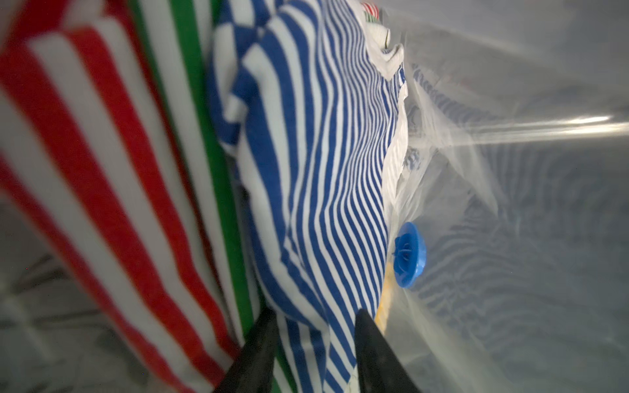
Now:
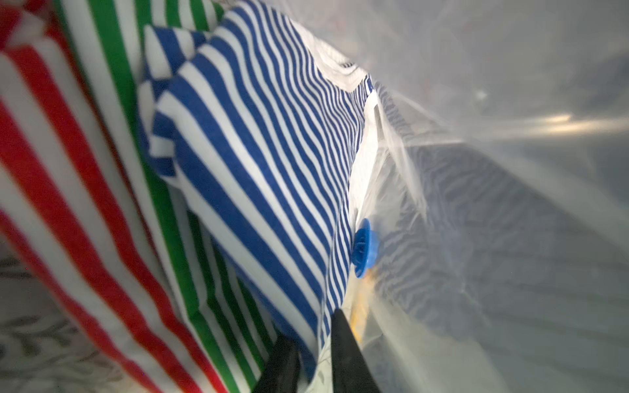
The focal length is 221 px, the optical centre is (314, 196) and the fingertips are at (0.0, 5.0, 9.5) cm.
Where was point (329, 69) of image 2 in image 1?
[374, 53]
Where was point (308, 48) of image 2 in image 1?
[361, 26]
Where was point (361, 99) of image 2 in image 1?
[396, 89]
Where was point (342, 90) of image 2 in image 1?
[382, 78]
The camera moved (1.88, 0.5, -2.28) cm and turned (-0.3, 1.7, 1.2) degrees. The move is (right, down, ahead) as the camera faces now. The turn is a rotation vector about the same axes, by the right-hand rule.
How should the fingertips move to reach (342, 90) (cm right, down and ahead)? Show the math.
Match in image 1: (382, 78)
Lens distortion: small
Corrected for the turn = (382, 78) rotated by (0.3, -1.7, -1.2) degrees = (373, 76)
Parallax in x = 373 − 342 = 31 px
Pixels from centre = 373 − 314 = 59 px
Depth = (focal length × move right − pixels from centre × move ahead) / parallax = (221 × 1.88 − 59 × (-2.28)) / 31 = (415.48 − (-134.52)) / 31 = 550 / 31 = 17.7 cm
Right of the camera ≈ 2.3 cm
Down from the camera ≈ -7.9 cm
Offset = (right, down, depth) − fingertips = (2.3, -7.9, 17.7) − (0.0, 5.0, 9.5) = (2.3, -12.9, 8.2) cm
Would the fingertips close on that exact spot? no
